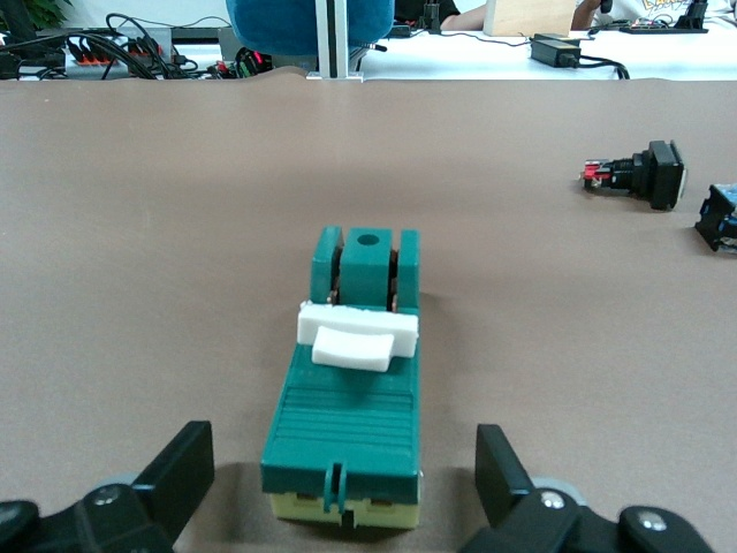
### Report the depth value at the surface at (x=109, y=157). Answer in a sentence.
Relative to the camera, the surface at (x=109, y=157) sits at a depth of 39.2 cm.

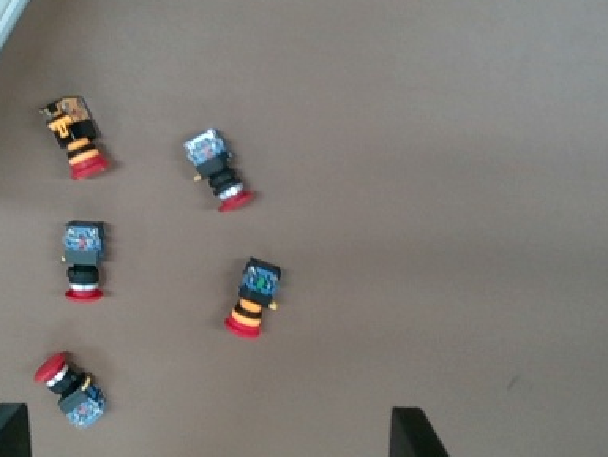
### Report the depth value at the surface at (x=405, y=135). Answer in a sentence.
Relative to the camera, the surface at (x=405, y=135) sits at a depth of 61.6 cm.

